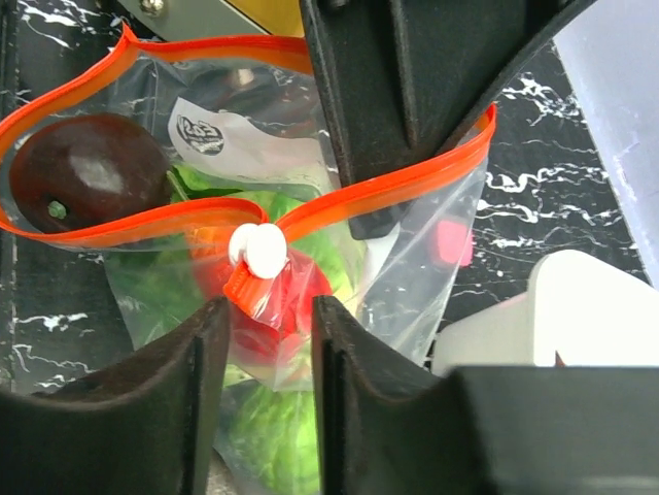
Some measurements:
Say which is more distant from the camera: pixel [56, 256] or pixel [450, 42].

Pixel [56, 256]

What is the depth value of pixel [22, 386]? Roughly is fine. Don't use digits.

Twenty-seven centimetres

How far is pixel [435, 425] from me, looking through this camera? Roughly is fine. Don't use digits.

Four centimetres

